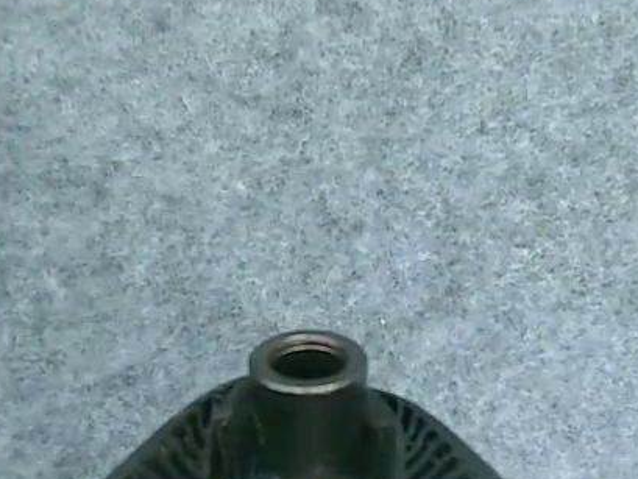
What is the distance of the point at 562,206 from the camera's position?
159 mm

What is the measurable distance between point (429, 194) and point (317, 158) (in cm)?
2.7

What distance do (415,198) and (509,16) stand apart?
4.7 cm

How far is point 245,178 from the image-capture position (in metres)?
0.165

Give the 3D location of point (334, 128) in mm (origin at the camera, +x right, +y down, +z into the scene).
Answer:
(4, -25, 164)

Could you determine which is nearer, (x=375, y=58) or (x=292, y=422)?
(x=292, y=422)

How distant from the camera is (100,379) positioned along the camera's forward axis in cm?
16.4

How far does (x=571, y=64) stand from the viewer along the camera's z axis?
161 millimetres

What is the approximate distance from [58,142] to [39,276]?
0.101 feet

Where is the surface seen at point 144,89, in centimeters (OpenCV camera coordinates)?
(-4.0, -3.4, 16.8)

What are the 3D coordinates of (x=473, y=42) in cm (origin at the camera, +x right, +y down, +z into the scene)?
(3.5, -4.5, 16.3)

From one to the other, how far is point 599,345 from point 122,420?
0.109 metres

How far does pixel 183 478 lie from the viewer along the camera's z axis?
0.323 feet

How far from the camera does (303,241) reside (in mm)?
163

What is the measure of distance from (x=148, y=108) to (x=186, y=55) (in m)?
0.015

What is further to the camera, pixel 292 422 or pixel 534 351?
pixel 534 351

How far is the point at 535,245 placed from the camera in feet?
0.520

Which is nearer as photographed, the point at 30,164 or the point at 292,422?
the point at 292,422

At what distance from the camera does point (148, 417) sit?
0.535ft

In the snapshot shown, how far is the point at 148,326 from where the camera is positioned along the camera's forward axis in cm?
16.4

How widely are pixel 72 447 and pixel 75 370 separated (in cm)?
1.7
